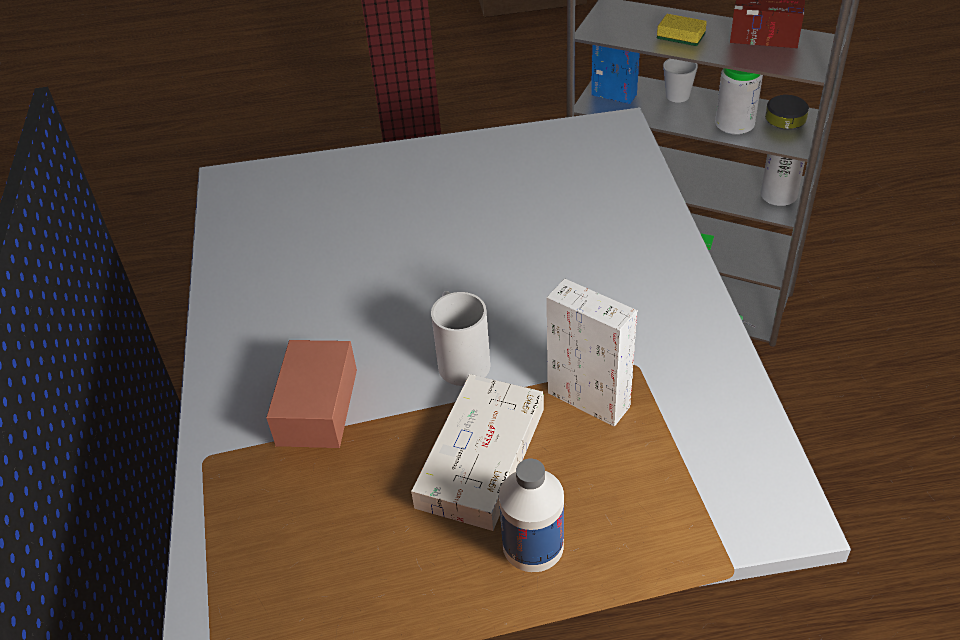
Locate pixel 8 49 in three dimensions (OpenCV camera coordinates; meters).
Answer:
(-1.700, -0.975, 3.620)

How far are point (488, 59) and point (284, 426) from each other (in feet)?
7.847

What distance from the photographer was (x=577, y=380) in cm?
123.8

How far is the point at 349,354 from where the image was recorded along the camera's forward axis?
51.07 inches

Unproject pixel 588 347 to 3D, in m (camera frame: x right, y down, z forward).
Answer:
(0.128, 0.032, 1.183)

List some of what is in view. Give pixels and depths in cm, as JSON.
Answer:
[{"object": "bottle", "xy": [532, 517], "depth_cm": 104.4}]

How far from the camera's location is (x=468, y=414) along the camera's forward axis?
1.232 m

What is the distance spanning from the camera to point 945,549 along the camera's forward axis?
199.1cm

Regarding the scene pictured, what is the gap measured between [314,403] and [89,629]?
499 millimetres

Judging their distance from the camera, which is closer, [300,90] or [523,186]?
[523,186]

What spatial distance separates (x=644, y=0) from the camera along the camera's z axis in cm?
360.2

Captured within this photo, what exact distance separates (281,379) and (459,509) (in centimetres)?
29.0

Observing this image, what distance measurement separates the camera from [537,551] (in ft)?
3.559

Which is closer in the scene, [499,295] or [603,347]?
[603,347]

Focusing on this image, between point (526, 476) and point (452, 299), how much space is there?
331mm

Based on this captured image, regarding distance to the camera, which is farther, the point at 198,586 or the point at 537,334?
the point at 537,334

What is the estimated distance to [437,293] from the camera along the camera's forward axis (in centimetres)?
144.0

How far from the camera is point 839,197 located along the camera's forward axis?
2769mm
